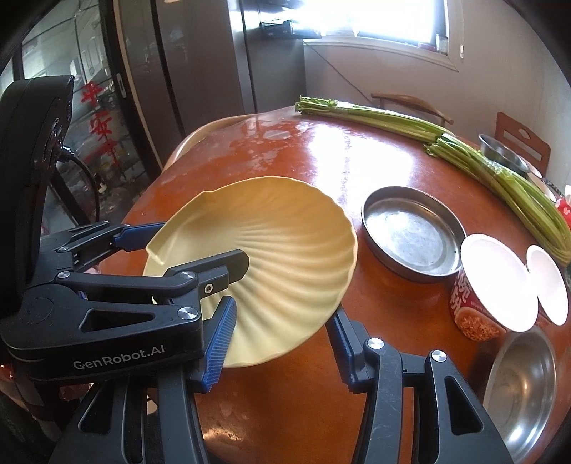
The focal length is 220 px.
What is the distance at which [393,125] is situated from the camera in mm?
414

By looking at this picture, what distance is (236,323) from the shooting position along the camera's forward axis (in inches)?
4.57

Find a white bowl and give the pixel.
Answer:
(548,286)

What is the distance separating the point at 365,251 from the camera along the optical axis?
21.7cm

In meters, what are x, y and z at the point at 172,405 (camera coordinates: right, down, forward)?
(-0.032, 0.047, 0.045)

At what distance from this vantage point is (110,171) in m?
1.183

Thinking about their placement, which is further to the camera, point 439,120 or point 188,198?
point 439,120

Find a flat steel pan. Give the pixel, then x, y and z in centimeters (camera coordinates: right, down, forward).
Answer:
[412, 236], at (15.3, -1.0, 22.5)

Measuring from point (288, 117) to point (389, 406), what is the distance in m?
0.601

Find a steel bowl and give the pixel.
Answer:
(525, 386)

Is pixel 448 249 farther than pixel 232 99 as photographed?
No

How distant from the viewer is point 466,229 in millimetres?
225

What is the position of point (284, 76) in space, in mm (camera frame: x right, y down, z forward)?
(16, -876, 910)

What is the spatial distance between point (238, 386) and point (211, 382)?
0.096 m

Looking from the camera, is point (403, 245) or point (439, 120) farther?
point (439, 120)

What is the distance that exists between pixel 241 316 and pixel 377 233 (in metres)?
0.176

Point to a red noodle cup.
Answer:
(489, 296)

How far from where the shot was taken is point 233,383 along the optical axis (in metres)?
0.145

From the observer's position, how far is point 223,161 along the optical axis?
369mm

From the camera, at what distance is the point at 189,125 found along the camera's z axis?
989 millimetres

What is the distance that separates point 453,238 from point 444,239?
1.3cm
